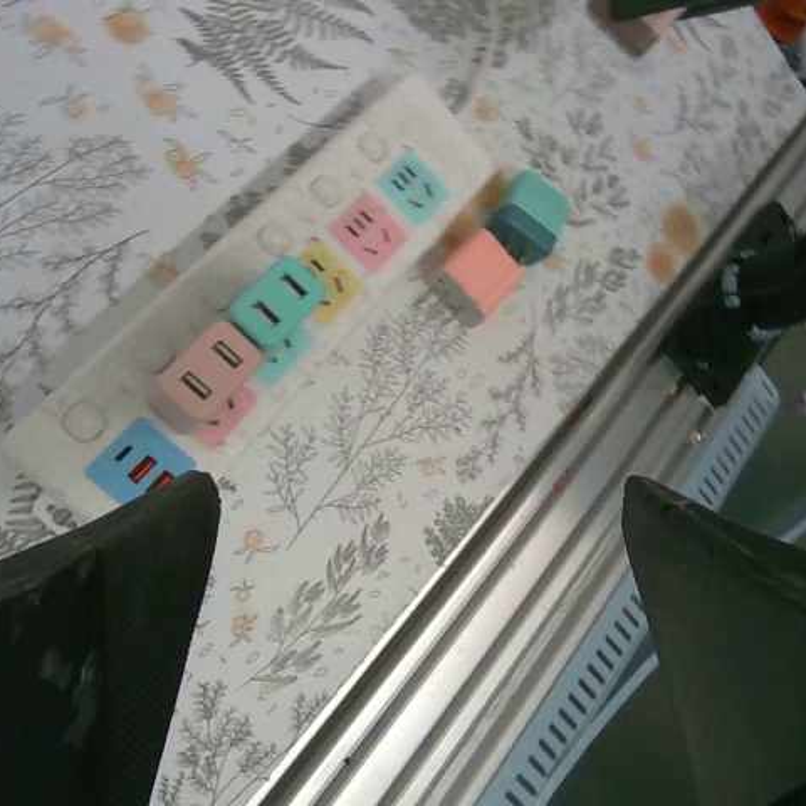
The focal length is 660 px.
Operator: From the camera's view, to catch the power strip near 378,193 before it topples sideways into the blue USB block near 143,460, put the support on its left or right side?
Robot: left
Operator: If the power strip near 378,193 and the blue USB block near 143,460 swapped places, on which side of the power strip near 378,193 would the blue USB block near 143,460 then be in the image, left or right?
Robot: right
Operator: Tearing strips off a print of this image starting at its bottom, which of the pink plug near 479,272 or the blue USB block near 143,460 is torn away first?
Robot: the blue USB block
